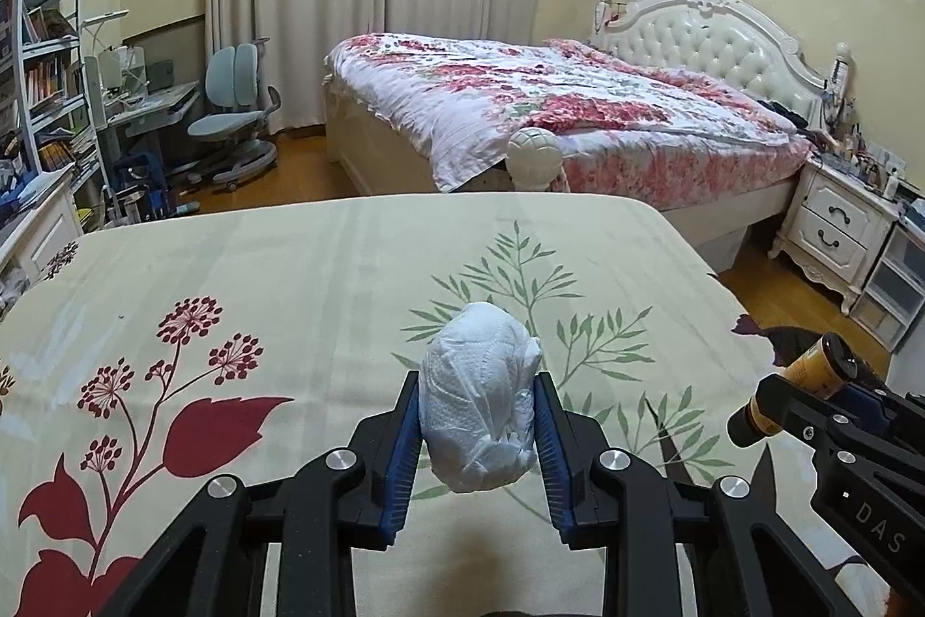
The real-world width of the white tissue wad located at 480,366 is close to 3.0 cm.
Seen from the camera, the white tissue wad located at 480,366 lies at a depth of 9.9 cm.
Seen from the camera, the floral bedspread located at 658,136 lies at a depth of 80.6 cm.
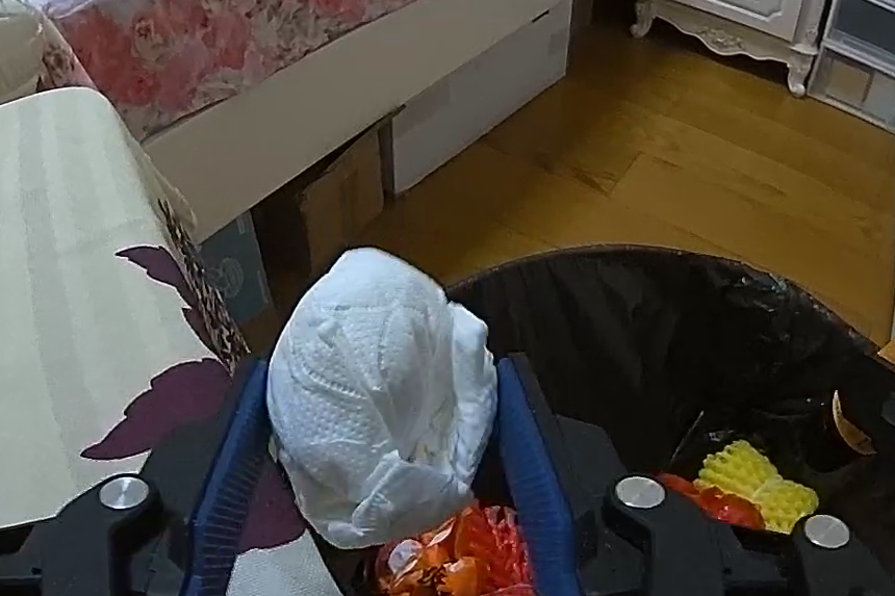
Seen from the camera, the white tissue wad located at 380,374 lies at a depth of 10.0 cm.
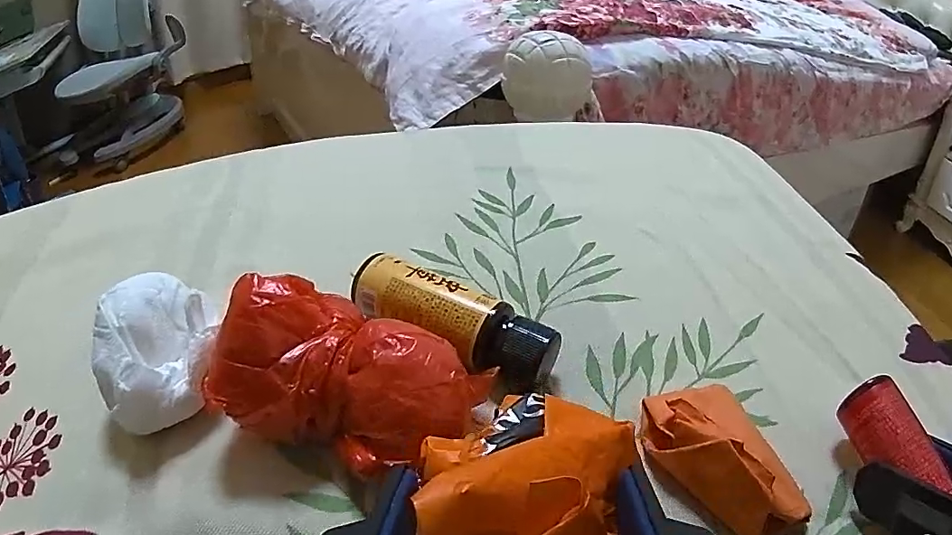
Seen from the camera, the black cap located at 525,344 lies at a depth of 16.7 cm.
